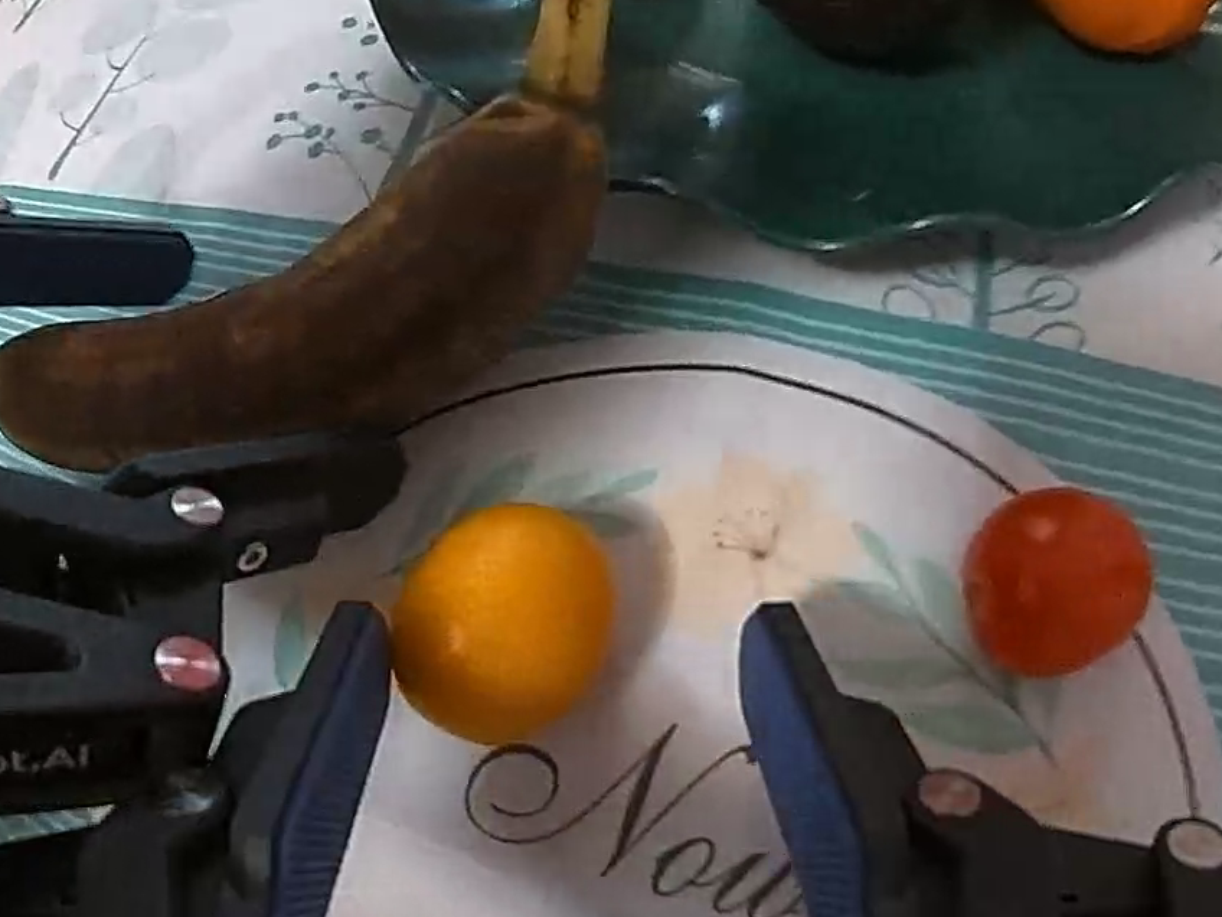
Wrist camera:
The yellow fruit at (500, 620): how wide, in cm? 2.9
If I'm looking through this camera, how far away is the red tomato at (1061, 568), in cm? 10.6
